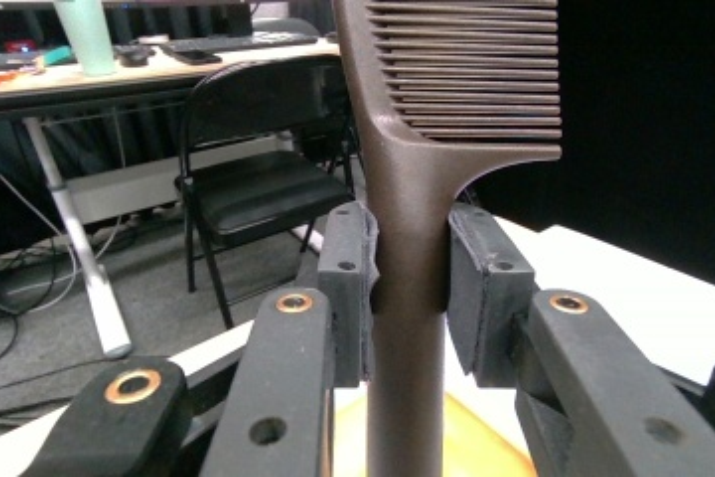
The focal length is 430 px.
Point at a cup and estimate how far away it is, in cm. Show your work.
Pixel: (94, 52)
Edges: (70, 40), (106, 29)
Apparent size = sqrt((106 - 70)^2 + (40 - 29)^2) = 38 px
Actual size: about 7.2 cm
Distance = focal length * actual size / apparent size = 430 * 7.2 / 38 = 81.5 cm
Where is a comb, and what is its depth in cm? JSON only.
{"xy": [451, 64], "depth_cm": 9.9}
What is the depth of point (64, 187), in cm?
125.4
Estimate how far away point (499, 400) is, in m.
0.298
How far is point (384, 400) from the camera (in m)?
0.104
